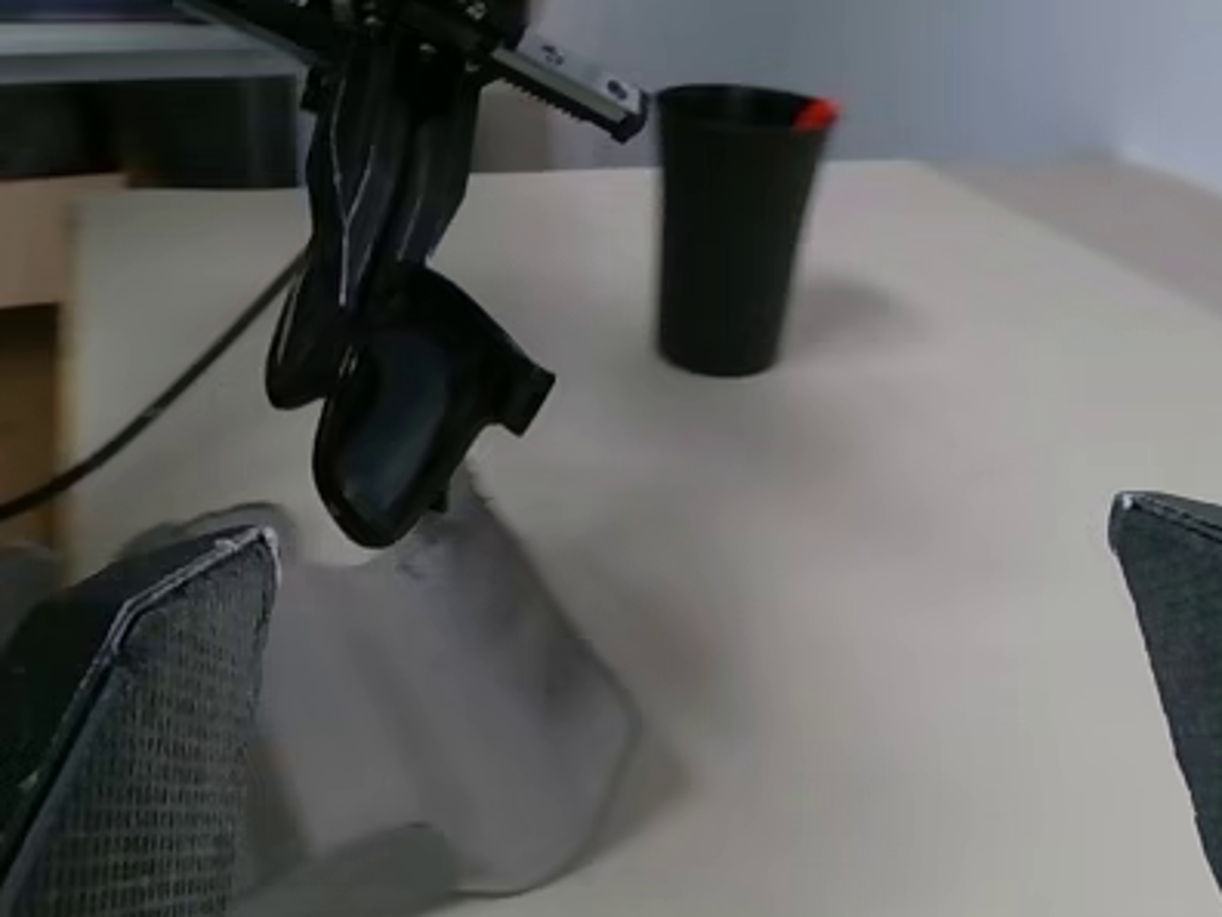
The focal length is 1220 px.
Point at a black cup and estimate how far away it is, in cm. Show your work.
Position in the image: (711, 304)
Edge pixels: (665, 231), (800, 231)
Span in the image = 800 − 665 = 135 px
Actual span ≈ 5.8 cm
Distance from the camera = focal length × actual span / span in the image = 1220 × 5.8 / 135 = 52.4 cm
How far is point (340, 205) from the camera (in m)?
0.275
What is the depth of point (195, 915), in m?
0.079
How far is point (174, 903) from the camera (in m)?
0.075
